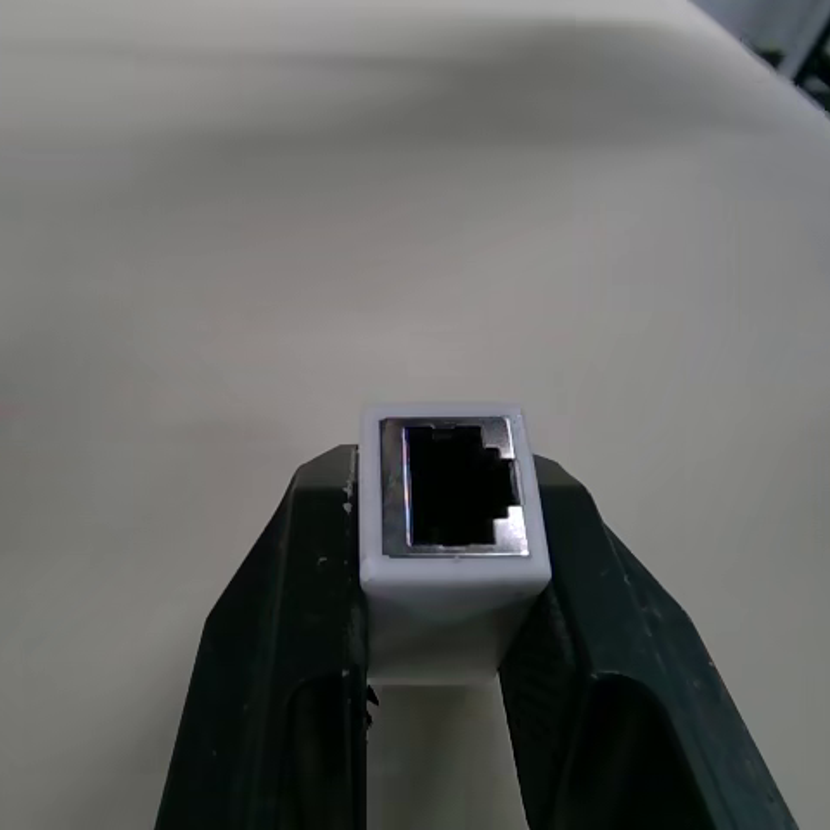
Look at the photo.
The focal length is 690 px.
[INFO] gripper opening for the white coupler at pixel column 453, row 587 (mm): 18
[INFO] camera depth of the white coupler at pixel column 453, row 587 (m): 0.066
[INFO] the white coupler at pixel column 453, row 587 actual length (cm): 3.4
